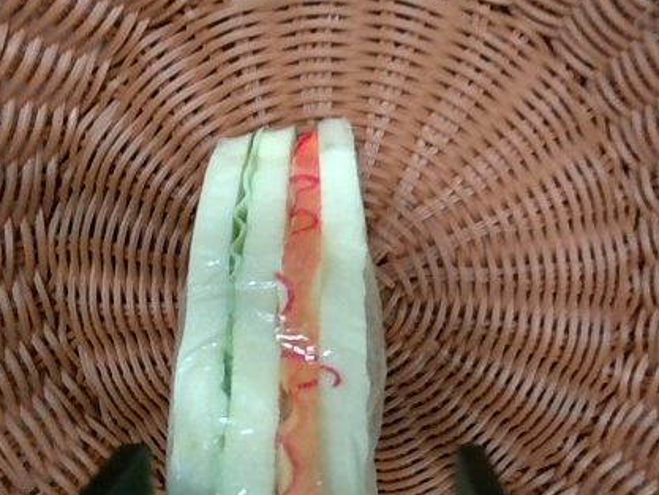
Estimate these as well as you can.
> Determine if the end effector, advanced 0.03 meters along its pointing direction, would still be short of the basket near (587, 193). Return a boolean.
true
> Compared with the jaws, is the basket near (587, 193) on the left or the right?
right
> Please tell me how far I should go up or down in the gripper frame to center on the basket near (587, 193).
up 0.068 meters
